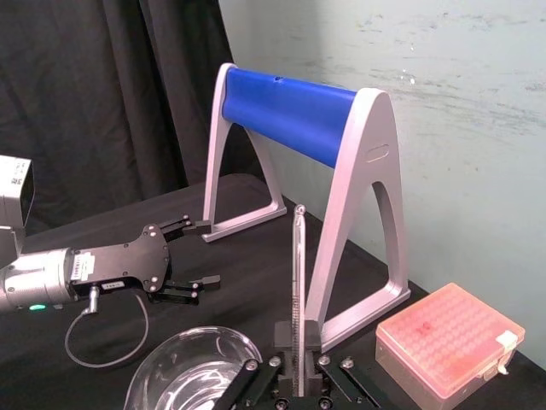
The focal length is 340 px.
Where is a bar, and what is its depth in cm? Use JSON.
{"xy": [290, 115], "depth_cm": 35.7}
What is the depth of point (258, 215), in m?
0.614
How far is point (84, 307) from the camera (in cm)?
46.6
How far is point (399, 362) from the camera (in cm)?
32.4
